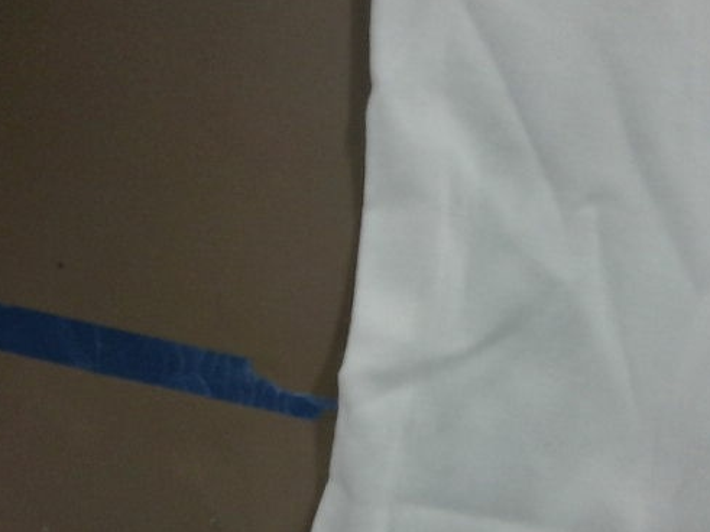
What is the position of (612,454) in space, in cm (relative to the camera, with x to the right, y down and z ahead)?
(5.6, 4.1, 14.7)

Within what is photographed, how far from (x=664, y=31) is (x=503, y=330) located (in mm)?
71

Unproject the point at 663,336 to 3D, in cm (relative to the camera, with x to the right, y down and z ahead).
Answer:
(6.6, 1.5, 14.6)

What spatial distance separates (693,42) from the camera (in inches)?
5.62

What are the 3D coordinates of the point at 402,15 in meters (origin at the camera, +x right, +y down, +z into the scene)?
(0.010, -0.051, 0.139)

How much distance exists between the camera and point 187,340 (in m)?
0.14

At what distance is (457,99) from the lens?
5.52 inches

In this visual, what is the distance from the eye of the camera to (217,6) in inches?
5.42

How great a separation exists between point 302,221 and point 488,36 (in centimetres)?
5.4

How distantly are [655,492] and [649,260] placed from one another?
5.1 centimetres

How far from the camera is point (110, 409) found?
141 millimetres

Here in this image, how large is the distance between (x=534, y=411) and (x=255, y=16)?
0.10m

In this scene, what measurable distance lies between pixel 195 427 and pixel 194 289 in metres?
0.03

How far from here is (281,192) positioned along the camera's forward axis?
0.14 metres

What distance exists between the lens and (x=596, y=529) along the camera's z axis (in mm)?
147

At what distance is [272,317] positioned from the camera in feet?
0.47

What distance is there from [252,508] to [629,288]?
94 millimetres

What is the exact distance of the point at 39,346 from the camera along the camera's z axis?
139 mm
